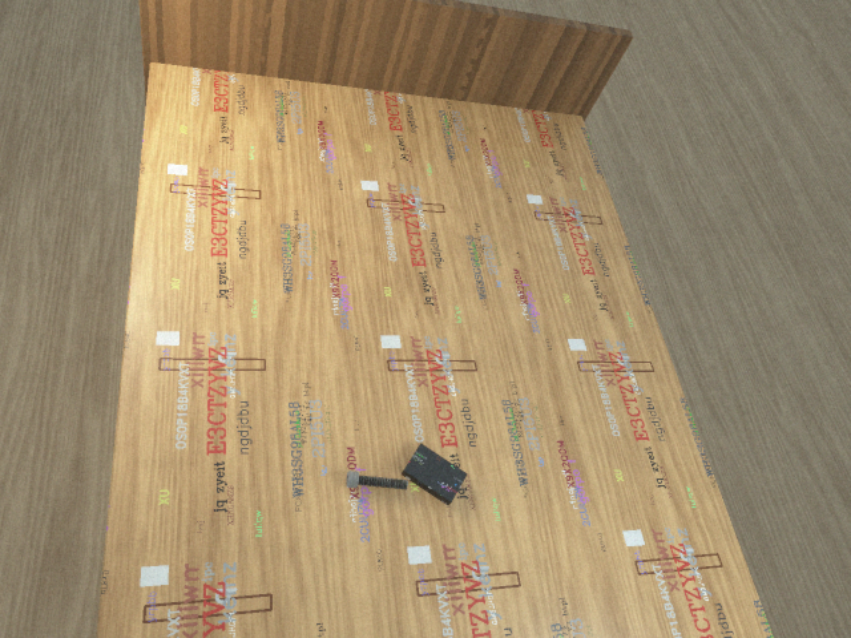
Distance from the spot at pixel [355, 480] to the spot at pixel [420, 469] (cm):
8.0 centimeters
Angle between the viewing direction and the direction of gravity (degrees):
37°
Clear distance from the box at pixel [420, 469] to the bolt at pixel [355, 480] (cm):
0.6 centimeters
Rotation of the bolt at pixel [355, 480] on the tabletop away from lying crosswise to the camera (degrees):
0°
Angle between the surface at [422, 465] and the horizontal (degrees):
0°
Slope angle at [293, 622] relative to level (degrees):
0°
